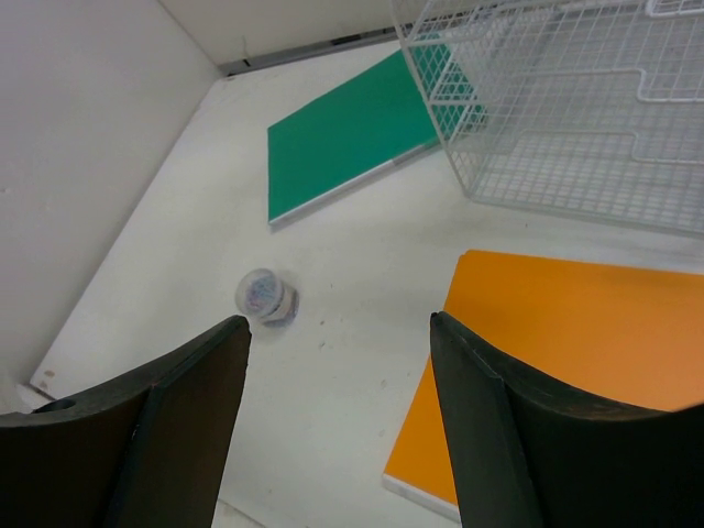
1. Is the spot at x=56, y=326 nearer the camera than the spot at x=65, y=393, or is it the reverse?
the spot at x=65, y=393
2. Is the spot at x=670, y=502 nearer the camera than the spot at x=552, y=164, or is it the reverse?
the spot at x=670, y=502
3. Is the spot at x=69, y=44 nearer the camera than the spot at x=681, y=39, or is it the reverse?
the spot at x=681, y=39
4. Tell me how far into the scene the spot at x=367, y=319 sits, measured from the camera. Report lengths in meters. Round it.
0.47 m
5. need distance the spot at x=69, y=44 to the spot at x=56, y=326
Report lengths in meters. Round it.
0.49 m
